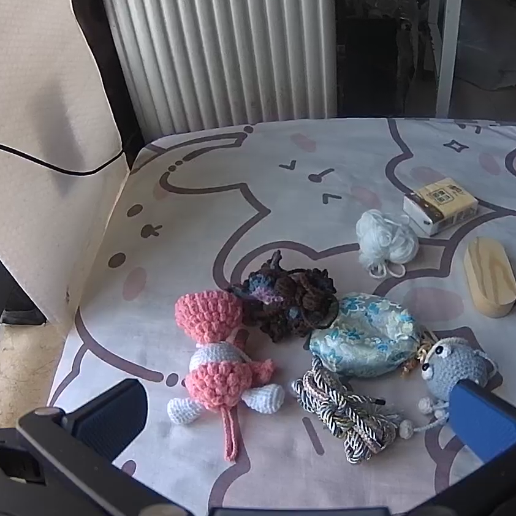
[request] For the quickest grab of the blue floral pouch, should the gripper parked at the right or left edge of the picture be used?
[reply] Right
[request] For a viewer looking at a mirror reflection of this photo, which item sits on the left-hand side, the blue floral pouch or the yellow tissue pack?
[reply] The yellow tissue pack
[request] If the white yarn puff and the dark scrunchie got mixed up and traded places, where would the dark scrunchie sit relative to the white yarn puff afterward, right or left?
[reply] Right
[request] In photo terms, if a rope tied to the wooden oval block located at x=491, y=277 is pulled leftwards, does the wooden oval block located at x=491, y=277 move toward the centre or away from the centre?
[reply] Toward the centre
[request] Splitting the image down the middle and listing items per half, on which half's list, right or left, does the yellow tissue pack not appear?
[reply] Left
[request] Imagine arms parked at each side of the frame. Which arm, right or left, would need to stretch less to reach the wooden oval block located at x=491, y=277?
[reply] Right
